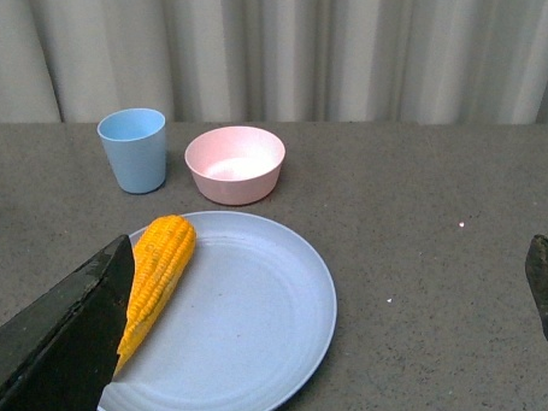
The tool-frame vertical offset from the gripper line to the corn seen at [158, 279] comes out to 24 cm down.
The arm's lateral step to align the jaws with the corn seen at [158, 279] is 11 cm to the left.
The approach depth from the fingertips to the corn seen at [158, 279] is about 22 cm.
